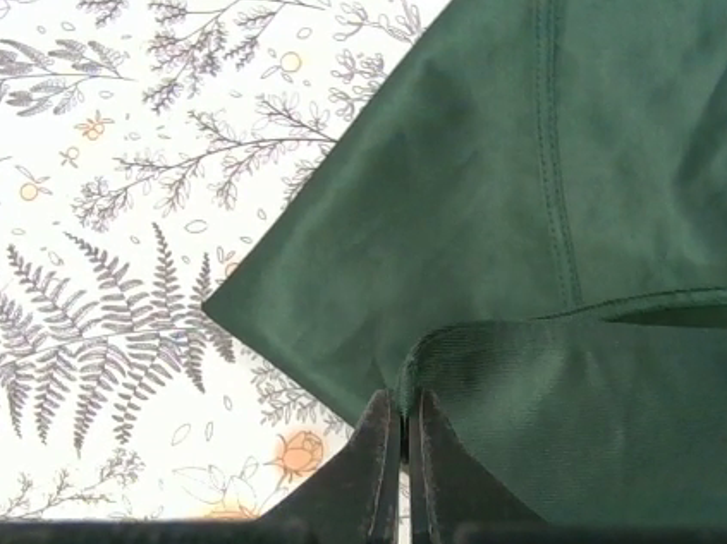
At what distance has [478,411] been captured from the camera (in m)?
0.261

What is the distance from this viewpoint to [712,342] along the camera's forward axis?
246 mm

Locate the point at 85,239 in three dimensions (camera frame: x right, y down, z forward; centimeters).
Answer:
(-12.5, -1.4, 31.6)

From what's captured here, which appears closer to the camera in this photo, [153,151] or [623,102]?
[623,102]

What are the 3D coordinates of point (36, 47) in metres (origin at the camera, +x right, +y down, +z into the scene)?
(-0.149, -0.103, 0.326)

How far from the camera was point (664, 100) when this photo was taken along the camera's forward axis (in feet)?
0.873

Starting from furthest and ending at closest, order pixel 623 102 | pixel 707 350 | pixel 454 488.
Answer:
pixel 623 102, pixel 707 350, pixel 454 488

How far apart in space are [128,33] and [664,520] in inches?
12.10

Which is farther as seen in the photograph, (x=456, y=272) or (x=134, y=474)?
(x=134, y=474)

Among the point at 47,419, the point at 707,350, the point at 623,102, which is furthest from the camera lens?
the point at 47,419

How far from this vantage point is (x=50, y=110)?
0.323 m

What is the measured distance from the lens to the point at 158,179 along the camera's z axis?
31.0cm

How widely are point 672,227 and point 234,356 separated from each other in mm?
191

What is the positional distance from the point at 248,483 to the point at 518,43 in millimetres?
218

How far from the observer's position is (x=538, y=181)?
0.896 ft

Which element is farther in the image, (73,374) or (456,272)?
(73,374)

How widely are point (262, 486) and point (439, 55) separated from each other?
0.651 feet

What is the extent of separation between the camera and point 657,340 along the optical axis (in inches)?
9.78

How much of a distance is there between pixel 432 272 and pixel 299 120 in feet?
0.287

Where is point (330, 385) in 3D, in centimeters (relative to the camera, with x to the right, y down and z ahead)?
(-1.3, 4.8, 28.3)

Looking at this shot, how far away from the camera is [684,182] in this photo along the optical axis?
0.262 m

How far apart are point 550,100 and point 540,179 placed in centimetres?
3.2

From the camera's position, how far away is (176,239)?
1.006 ft
